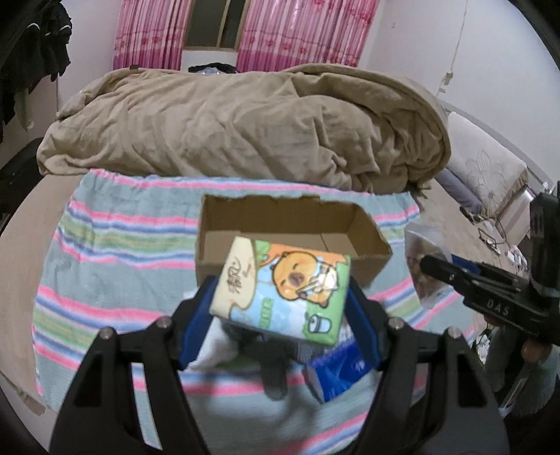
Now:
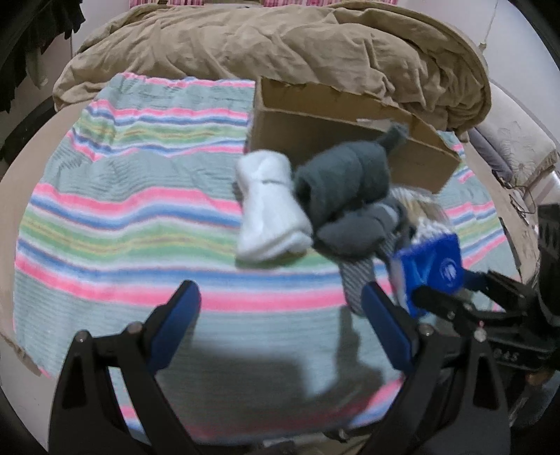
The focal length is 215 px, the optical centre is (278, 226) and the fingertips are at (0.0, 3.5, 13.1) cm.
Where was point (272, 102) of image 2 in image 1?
[216, 218]
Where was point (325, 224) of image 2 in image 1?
[246, 344]
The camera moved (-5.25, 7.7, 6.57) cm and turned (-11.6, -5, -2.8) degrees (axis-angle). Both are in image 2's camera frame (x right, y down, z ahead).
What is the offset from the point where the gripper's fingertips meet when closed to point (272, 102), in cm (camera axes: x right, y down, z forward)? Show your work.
Match in image 1: (216, 218)
Lens distortion: too large to triangulate
Depth ≈ 24.1 cm
Right of the camera ≈ -0.7 cm
Down from the camera ≈ -15.8 cm
Offset = (right, down, depth) - fingertips = (-0.7, -15.8, 24.1) - (0.0, 3.5, 13.1) = (-0.7, -19.3, 11.0) cm
Between the fingers? no
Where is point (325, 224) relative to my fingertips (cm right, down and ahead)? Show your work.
Match in image 1: (246, 344)
Lens distortion: too large to triangulate
Depth ≈ 15.5 cm
Right of the camera = (x - centre x) · depth / focal length = (325 - 278) · 15.5 / 215 = 3.4 cm
Down from the camera = (y - centre y) · depth / focal length = (224 - 226) · 15.5 / 215 = -0.1 cm
Offset = (right, down, depth) - fingertips = (3.4, -0.1, 15.5) - (0.0, 3.5, 13.1) = (3.4, -3.6, 2.4) cm
Between the fingers? no
